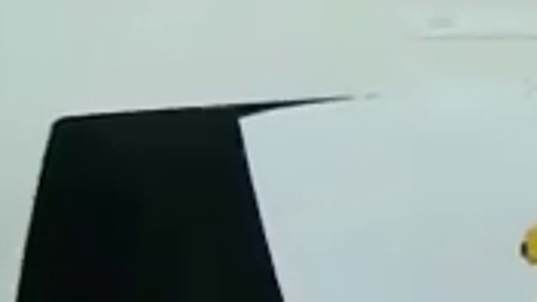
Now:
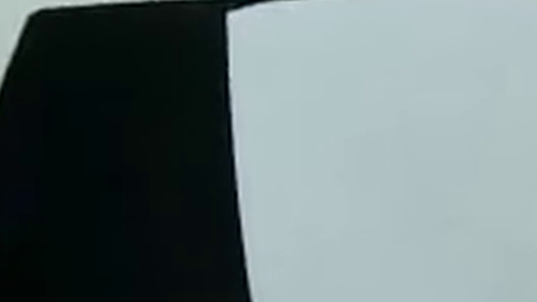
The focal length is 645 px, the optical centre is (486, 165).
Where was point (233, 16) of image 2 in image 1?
[246, 121]
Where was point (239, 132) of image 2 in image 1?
[267, 220]
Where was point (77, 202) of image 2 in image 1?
[128, 284]
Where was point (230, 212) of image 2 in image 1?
[270, 286]
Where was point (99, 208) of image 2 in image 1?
[149, 288]
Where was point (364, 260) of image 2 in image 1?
out of view
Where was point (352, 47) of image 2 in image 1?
[356, 142]
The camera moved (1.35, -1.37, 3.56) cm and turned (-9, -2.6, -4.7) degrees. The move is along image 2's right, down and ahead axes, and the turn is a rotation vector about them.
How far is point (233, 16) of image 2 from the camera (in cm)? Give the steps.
Match in image 1: (246, 121)
Lens distortion: too large to triangulate
Depth by eye ≈ 30.4 cm
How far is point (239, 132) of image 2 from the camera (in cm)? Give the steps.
Match in image 1: (267, 220)
Lens distortion: too large to triangulate
Depth by eye ≈ 24.4 cm
